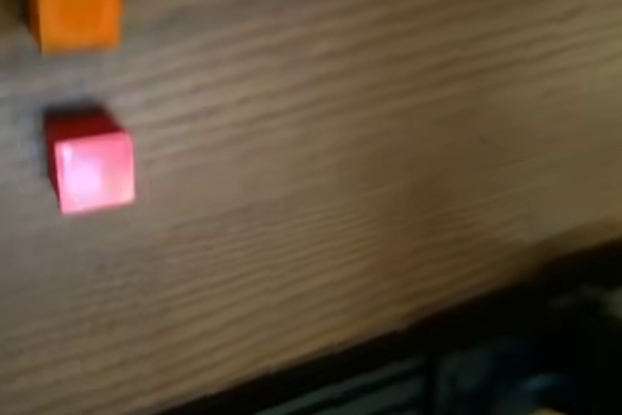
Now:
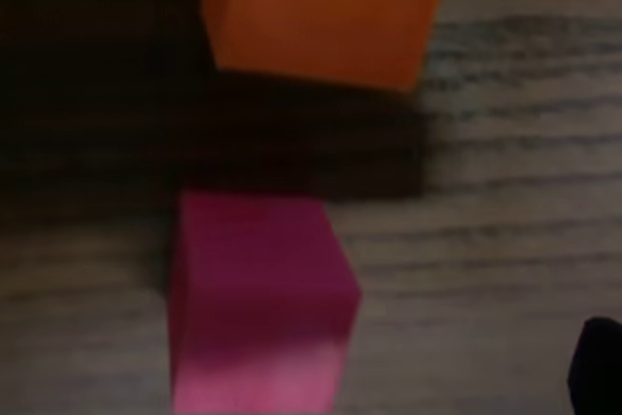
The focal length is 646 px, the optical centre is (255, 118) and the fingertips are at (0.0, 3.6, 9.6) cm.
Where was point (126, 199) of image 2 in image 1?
[17, 118]
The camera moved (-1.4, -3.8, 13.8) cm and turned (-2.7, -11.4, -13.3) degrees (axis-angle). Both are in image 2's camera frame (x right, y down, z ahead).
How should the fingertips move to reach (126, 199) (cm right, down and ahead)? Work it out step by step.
Match in image 1: (17, 118)
Lens distortion: small
Corrected for the turn = (17, 118) rotated by (2.7, 11.4, 13.3) degrees = (163, 51)
Disparity in y = 51 - 199 = -148 px
Pixels from centre = 51 - 118 = -67 px
Depth = (focal length * move down - pixels from centre * move ahead) / disparity = (646 * (-3.8) - (-67) * 13.8) / (-148) = (-2454.8 - (-924.6)) / (-148) = -1530.2 / (-148) = 10.3 cm
Right of the camera = (x - centre x) * depth / focal length = (126 - 255) * 10.3 / 646 = -2.1 cm
Down from the camera = (y - centre y) * depth / focal length = (199 - 118) * 10.3 / 646 = 1.3 cm
Offset = (right, down, depth) - fingertips = (-2.1, 1.3, 10.3) - (0.0, 3.6, 9.6) = (-2.1, -2.3, 0.7) cm
Between the fingers? maybe
